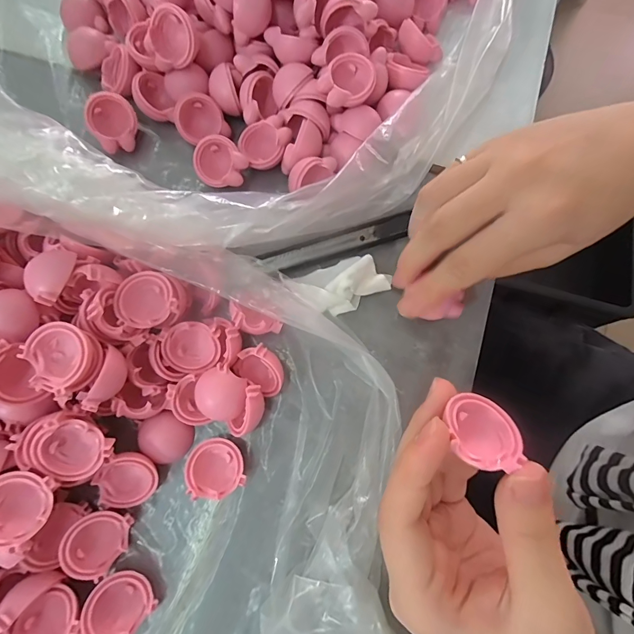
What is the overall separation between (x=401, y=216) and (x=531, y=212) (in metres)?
0.080

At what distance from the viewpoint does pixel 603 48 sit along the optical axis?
1.356 meters

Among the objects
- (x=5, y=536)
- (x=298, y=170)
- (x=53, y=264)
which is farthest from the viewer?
(x=298, y=170)

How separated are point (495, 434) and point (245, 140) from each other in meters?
0.214

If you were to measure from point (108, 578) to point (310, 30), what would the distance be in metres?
0.317

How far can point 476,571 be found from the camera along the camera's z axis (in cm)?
16.3

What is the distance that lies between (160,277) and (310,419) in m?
0.113

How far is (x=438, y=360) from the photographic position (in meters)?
0.219

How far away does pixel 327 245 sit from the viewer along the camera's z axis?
8.77 inches

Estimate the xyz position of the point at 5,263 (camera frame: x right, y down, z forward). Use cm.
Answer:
(-16.4, -2.8, 19.4)

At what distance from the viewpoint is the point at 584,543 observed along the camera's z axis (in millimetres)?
228

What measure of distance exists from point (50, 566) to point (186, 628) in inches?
2.88

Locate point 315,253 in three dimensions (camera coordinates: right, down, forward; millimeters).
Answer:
(-1, -39, 223)

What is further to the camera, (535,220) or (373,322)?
(373,322)

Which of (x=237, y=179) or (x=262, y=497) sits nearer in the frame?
(x=262, y=497)

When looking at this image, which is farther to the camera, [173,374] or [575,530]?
[575,530]

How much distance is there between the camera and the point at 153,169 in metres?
0.242

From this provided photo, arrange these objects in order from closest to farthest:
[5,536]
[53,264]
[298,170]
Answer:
[5,536] → [53,264] → [298,170]

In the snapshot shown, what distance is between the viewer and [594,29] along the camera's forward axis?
4.345 feet

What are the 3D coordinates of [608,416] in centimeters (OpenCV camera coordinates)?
(25.2, 8.6, 31.8)

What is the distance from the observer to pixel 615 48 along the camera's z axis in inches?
53.75

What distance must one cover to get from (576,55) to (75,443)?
192.5 centimetres

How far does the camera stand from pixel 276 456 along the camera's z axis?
0.203 metres
